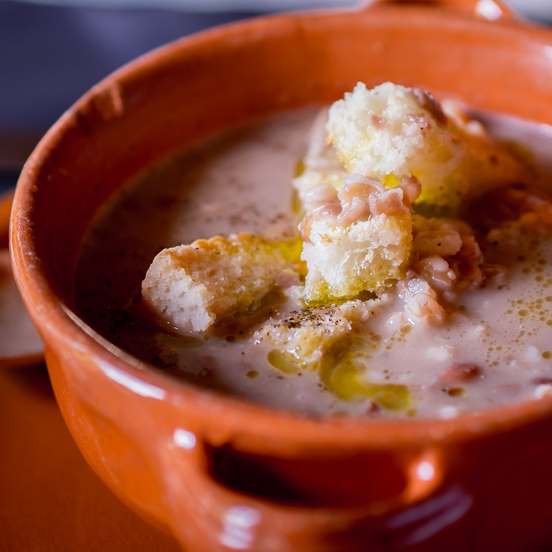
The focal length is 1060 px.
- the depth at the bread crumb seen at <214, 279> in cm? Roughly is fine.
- Seen from the camera, the bread crumb seen at <214, 279> lies at a depth of 20 centimeters.
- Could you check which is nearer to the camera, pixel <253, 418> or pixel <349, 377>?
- Checking pixel <253, 418> against pixel <349, 377>, the one with less depth is pixel <253, 418>.
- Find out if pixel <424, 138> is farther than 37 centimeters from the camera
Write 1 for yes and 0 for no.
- 0
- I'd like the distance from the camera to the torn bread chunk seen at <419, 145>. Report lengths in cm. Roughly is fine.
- The distance from the camera to the torn bread chunk seen at <419, 145> comes out to 20 centimeters.
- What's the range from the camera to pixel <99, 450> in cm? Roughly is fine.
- The camera is separated from pixel <99, 450> by 18 centimeters.
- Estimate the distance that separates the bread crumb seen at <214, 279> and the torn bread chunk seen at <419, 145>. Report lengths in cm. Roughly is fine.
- The Euclidean distance from the bread crumb seen at <214, 279> to the torn bread chunk seen at <419, 145> measures 5 centimeters.
